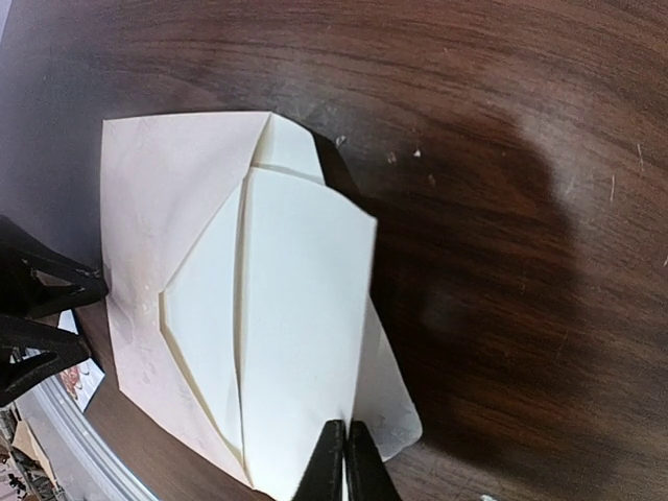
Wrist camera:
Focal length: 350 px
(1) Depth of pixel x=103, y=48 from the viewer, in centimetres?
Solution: approximately 14.6 centimetres
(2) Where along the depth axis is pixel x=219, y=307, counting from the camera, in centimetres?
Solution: approximately 12.2 centimetres
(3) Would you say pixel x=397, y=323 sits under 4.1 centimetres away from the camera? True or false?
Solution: false
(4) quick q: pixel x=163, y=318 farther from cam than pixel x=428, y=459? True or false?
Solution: true
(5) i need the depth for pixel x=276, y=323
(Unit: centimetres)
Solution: approximately 11.1 centimetres
